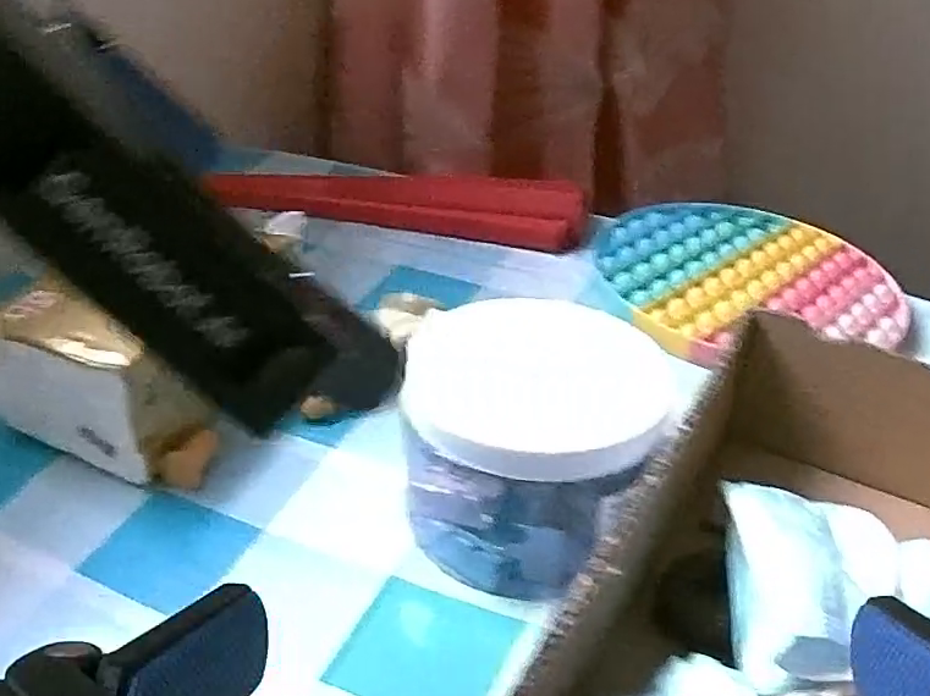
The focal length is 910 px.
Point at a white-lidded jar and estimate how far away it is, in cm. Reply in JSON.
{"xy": [535, 407], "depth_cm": 29.9}
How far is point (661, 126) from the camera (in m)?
1.001
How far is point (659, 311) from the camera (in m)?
0.482
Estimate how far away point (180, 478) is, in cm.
34.0
